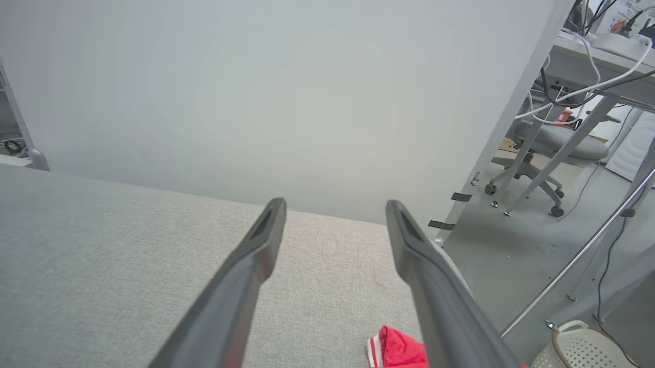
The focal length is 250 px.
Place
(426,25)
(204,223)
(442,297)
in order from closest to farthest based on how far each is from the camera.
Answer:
1. (442,297)
2. (204,223)
3. (426,25)

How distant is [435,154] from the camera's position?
1.854 ft

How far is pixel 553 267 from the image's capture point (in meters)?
1.135

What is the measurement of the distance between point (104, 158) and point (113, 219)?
1.481 feet

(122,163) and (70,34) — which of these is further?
(122,163)

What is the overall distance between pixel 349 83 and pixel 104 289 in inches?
19.64

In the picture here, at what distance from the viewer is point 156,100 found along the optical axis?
22.69 inches

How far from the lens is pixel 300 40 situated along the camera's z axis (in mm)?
483

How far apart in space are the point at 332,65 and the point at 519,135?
4.888 feet

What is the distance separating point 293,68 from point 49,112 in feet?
2.219

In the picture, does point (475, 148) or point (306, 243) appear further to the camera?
point (475, 148)

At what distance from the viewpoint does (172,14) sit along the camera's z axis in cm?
48.2

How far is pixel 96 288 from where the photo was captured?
0.878 ft

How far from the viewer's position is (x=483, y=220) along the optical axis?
4.552 feet

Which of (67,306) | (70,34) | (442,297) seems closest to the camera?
(442,297)

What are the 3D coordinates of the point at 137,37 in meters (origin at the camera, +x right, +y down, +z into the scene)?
(-0.395, -0.308, 0.510)

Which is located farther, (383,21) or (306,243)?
(383,21)

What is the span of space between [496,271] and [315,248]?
1047mm

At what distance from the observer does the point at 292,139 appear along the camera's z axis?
1.922 ft

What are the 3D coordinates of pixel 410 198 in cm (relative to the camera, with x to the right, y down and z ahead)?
(21.2, 3.9, 62.8)

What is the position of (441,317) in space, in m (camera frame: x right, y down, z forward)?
(0.029, 0.034, 0.062)

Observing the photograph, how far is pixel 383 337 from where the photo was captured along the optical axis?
0.263m

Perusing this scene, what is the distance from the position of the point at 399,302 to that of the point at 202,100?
1.848 feet
